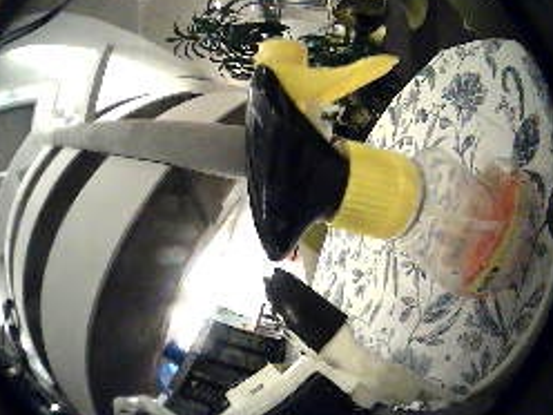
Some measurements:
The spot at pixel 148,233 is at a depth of 64.5 inches.
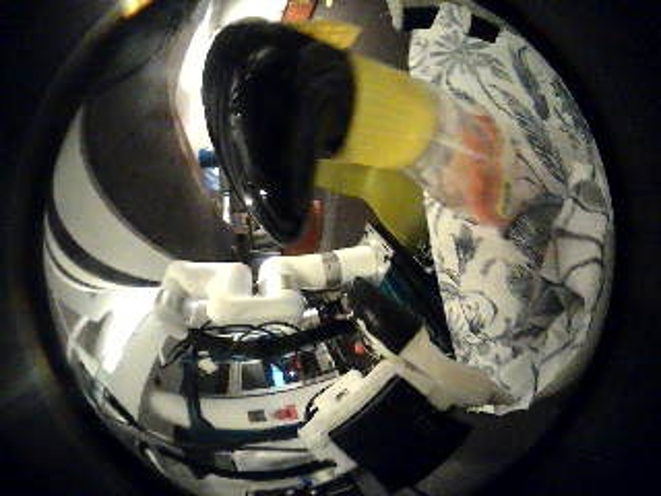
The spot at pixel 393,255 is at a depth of 14.9 inches.
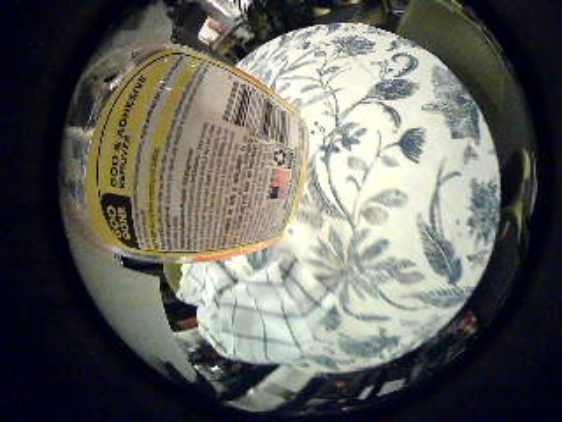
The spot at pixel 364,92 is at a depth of 5.4 inches.
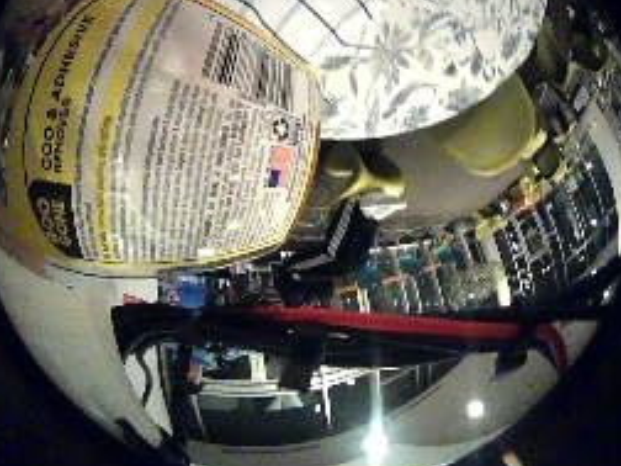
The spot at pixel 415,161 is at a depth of 71.4 inches.
